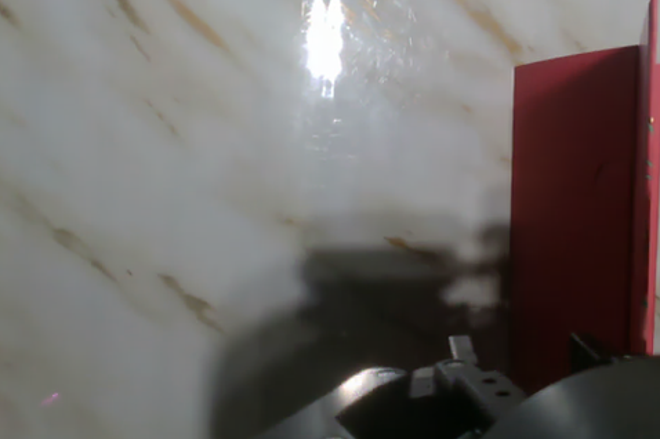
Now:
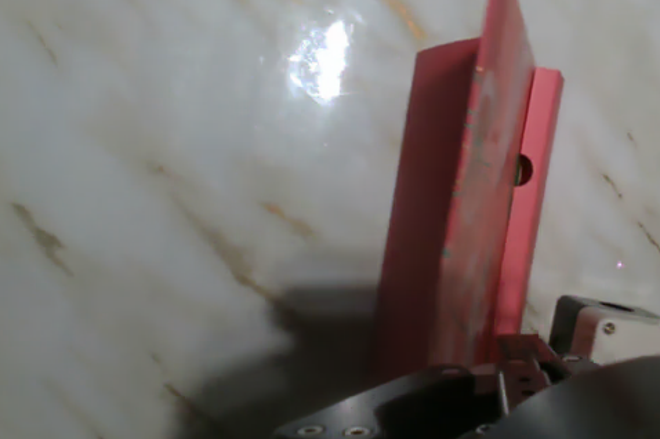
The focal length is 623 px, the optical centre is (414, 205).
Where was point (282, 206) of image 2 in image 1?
[405, 237]
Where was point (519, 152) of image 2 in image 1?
[640, 151]
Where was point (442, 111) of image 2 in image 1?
[558, 125]
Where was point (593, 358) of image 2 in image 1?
out of view
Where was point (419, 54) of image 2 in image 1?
[518, 68]
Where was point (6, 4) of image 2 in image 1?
[120, 86]
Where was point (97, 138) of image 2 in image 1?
[225, 201]
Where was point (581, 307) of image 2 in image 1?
out of view
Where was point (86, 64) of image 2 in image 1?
[204, 131]
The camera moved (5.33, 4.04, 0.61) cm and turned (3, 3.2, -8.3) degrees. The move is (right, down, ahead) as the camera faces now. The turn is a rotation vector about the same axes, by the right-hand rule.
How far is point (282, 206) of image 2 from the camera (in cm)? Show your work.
Match in image 1: (405, 237)
Lens distortion: small
With the camera's turn undone = (405, 237) rotated by (-3, -3.2, 8.3) degrees = (363, 266)
Parallax in x = 363 - 282 = 81 px
Pixels from centre = 363 - 414 = -51 px
Depth = (focal length × move right - pixels from centre × move ahead) / parallax = (623 × 5.33 - (-51) × 0.61) / 81 = (3320.59 - (-31.11)) / 81 = 3351.7 / 81 = 41.4 cm
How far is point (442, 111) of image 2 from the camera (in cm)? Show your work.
Match in image 1: (558, 125)
Lens distortion: small
With the camera's turn undone = (558, 125) rotated by (-3, -3.2, 8.3) degrees = (529, 177)
Parallax in x = 529 - 442 = 87 px
Pixels from centre = 529 - 414 = 115 px
Depth = (focal length × move right - pixels from centre × move ahead) / parallax = (623 × 5.33 - 115 × 0.61) / 87 = (3320.59 - 70.15) / 87 = 3250.44 / 87 = 37.4 cm
